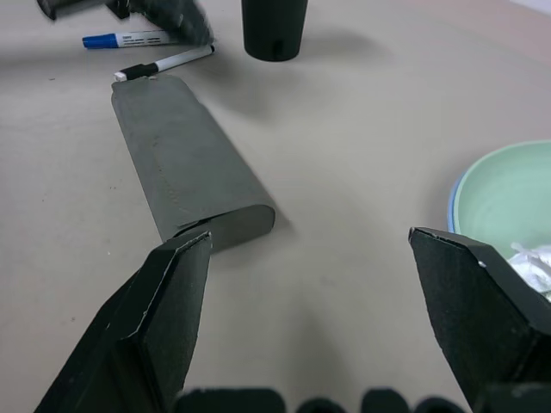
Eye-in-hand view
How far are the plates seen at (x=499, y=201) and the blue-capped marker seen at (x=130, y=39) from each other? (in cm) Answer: Roughly 35.6 cm.
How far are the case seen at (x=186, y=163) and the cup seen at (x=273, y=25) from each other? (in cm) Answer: Roughly 19.7 cm.
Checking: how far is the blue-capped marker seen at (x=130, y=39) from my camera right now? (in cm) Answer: The blue-capped marker seen at (x=130, y=39) sits about 34.2 cm away.
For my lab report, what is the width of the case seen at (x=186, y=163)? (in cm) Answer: I'd say 5.6 cm.
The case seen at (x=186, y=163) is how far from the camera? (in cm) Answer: That's 18.7 cm.
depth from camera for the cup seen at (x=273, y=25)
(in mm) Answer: Somewhere near 311 mm.
